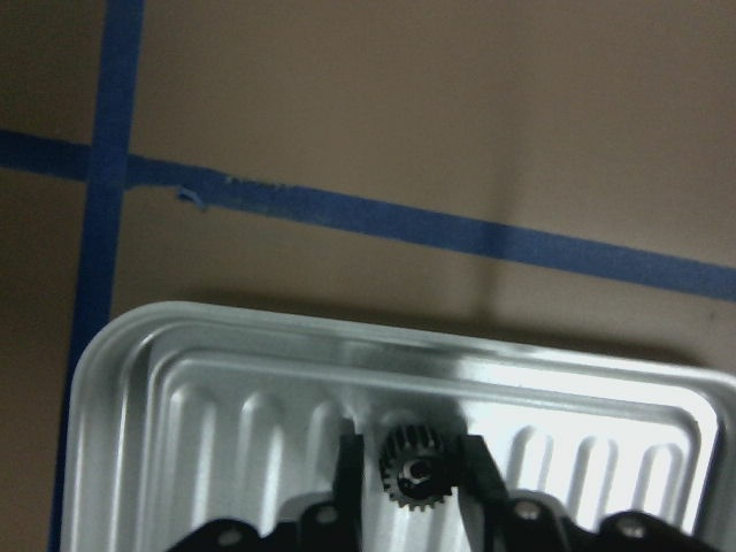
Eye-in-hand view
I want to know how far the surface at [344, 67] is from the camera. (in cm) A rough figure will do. 15 cm.
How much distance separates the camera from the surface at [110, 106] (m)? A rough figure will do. 0.14 m.
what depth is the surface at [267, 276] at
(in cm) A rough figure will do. 15 cm.
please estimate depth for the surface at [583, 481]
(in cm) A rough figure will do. 16 cm.
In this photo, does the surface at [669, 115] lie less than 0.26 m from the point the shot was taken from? Yes.
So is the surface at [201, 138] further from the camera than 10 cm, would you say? Yes.
